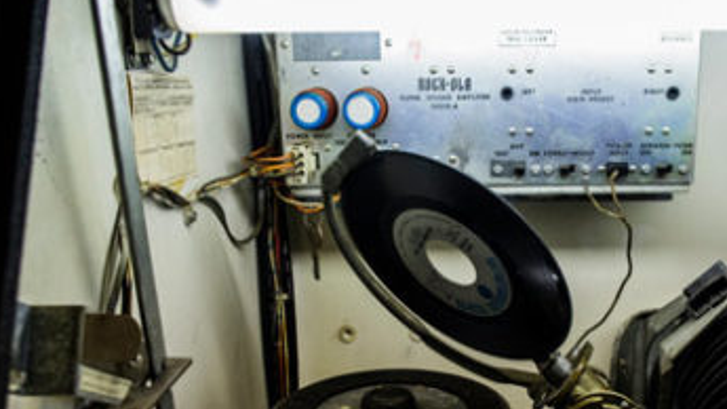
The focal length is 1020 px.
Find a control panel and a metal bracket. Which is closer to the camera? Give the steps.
Control panel: pixel (502, 70), depth ≈ 95.7 cm
Metal bracket: pixel (108, 382), depth ≈ 54.9 cm
Comparison: 54.9 < 95.7
Answer: metal bracket
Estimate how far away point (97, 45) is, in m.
0.584
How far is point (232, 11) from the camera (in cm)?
60.2
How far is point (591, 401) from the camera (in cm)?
76.9
